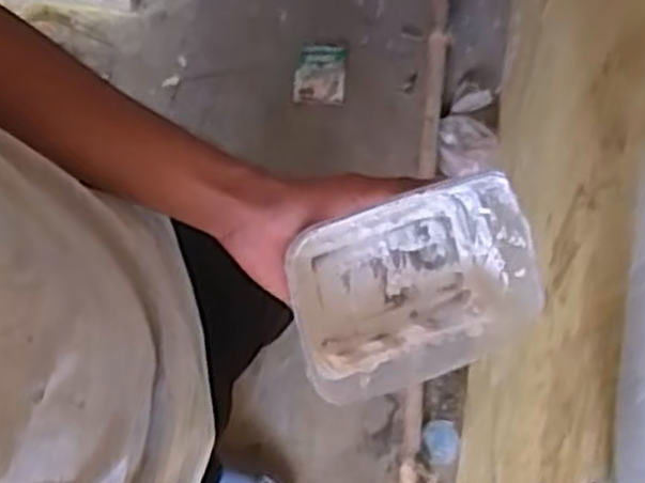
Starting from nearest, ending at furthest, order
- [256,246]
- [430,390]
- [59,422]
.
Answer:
[59,422], [256,246], [430,390]

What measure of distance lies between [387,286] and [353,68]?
3.531 ft

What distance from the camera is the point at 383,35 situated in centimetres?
160.2

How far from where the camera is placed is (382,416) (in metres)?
1.413

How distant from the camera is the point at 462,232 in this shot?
24.26 inches

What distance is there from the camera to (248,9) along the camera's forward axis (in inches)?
65.39

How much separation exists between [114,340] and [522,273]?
0.288m

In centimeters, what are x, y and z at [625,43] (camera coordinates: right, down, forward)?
(27.4, -18.0, 78.5)

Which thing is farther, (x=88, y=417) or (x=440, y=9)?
(x=440, y=9)

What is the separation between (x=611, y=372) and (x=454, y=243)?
0.186 m

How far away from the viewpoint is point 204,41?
1668mm

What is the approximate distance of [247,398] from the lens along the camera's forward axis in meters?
1.434

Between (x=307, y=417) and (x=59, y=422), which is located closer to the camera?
(x=59, y=422)

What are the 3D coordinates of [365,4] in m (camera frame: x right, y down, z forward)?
(0.081, -0.447, 1.616)

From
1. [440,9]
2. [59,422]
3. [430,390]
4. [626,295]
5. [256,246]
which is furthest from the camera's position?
[440,9]

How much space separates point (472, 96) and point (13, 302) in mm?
1313

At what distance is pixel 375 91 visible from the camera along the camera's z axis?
1602mm

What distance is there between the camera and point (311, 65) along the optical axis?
5.289 feet

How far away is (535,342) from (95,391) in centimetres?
63.7

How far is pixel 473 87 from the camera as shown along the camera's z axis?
5.205 feet

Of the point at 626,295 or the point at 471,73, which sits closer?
the point at 626,295

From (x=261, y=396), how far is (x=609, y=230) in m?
0.816

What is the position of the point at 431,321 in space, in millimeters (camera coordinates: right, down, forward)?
(78, 57, 612)
